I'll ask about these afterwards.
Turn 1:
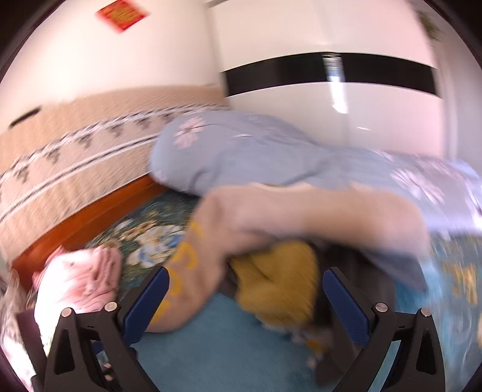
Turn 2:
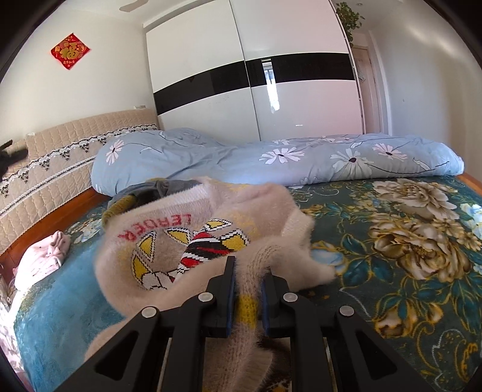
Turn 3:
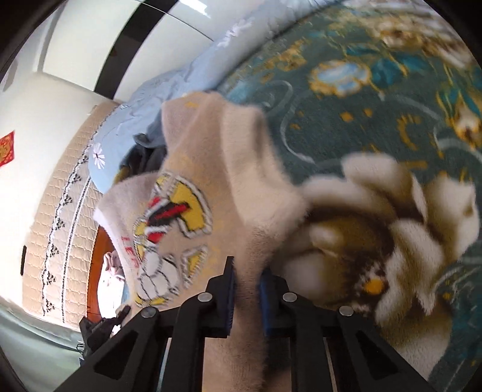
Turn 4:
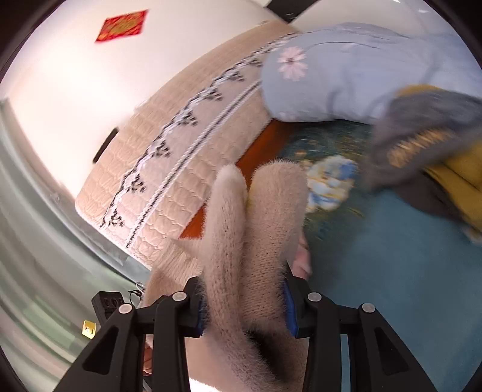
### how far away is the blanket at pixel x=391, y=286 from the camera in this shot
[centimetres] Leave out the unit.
18.9

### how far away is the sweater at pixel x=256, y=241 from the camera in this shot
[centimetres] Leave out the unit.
10.5

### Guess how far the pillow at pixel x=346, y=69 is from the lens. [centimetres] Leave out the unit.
37.1

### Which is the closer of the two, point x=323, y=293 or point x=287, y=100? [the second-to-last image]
point x=323, y=293

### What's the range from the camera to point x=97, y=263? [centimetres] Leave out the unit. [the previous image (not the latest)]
78.2

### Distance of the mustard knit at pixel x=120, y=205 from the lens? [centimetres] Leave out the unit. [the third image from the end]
35.3

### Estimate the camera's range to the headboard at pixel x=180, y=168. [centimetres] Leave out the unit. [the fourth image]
64.2

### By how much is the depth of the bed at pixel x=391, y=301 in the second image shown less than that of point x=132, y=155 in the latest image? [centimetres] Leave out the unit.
43.9

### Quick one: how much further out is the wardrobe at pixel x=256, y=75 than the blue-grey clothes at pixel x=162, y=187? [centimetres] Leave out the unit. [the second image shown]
89.8

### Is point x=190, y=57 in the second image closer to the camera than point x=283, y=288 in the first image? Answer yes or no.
no

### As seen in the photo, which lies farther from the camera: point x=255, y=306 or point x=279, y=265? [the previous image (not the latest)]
point x=279, y=265

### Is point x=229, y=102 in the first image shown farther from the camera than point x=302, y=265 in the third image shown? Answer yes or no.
yes

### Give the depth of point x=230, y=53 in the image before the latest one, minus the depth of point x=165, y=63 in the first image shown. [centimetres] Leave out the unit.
-54.6

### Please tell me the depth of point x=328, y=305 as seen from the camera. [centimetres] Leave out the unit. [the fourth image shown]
6.8

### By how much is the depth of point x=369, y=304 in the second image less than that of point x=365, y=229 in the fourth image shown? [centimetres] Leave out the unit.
12.1

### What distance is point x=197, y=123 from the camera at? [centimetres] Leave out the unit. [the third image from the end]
166.3

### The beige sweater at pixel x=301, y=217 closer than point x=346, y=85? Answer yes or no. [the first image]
yes

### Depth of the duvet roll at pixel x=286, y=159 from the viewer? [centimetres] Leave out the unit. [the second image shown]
60.9

